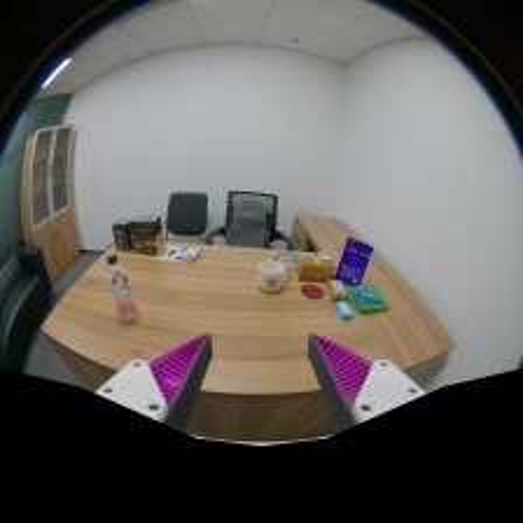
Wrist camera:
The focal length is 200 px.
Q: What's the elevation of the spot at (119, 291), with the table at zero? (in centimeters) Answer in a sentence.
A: Its height is 12.1 cm.
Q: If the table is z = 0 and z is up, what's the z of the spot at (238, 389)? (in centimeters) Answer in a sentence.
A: Its height is 0.0 cm.
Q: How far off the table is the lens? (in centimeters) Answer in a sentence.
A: The camera is at 44.2 cm.
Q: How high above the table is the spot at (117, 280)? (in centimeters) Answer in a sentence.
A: Its height is 15.2 cm.
